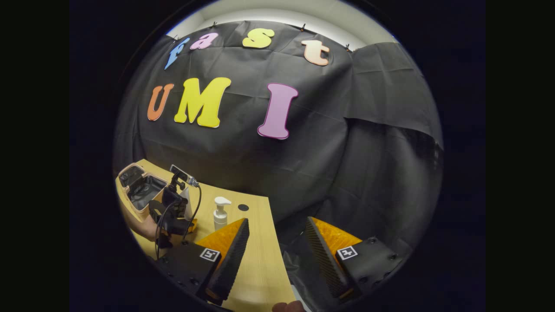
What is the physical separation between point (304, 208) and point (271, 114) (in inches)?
27.32

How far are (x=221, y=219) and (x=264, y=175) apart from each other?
44.0cm

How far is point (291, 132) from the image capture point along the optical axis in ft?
2.444

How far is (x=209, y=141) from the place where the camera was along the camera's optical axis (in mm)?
704

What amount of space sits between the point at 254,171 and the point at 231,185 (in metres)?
0.169

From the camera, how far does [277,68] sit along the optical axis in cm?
60.8

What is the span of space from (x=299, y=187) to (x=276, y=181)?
0.153 meters

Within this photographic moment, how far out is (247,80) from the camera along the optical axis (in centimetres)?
61.7

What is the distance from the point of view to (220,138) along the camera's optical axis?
2.314 ft

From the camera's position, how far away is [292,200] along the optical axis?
890 millimetres

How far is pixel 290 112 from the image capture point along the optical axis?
703 millimetres

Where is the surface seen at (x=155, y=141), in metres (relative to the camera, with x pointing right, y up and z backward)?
(-0.752, 0.200, -0.636)

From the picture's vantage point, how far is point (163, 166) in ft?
2.349

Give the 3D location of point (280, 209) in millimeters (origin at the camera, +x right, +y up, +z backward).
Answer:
(34, -302, -902)

